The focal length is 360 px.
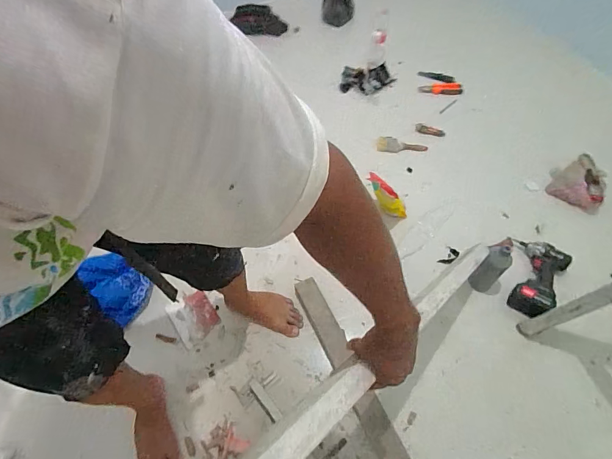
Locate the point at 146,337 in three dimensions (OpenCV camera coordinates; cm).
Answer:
(-48.4, 32.9, 112.6)

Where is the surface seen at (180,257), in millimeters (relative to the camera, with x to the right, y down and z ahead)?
(-286, 64, 842)

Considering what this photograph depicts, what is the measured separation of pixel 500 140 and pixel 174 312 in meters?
1.428

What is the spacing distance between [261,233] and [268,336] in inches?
35.40

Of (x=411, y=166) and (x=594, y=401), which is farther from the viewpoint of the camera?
(x=411, y=166)

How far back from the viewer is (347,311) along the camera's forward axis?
1163 mm

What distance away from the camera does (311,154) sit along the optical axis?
0.897ft

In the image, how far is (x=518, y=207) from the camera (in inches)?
51.69

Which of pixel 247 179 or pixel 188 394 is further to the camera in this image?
pixel 188 394

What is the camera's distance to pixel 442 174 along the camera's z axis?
1417mm

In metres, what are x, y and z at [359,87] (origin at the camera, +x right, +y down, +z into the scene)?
(0.246, -0.643, 1.646)

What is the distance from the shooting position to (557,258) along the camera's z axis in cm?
114.0

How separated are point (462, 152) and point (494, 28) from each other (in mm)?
679

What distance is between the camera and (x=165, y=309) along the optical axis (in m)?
1.155

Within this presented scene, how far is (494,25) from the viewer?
1666 millimetres

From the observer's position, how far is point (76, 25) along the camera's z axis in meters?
0.116

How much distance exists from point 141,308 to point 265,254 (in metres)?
0.423

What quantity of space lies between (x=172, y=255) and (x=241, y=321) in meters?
0.402

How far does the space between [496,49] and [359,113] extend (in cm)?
71.5

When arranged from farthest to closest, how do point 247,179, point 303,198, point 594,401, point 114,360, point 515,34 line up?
point 515,34, point 594,401, point 114,360, point 303,198, point 247,179

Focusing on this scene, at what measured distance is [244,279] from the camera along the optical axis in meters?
1.197

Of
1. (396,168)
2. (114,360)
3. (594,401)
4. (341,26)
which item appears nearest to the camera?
(114,360)
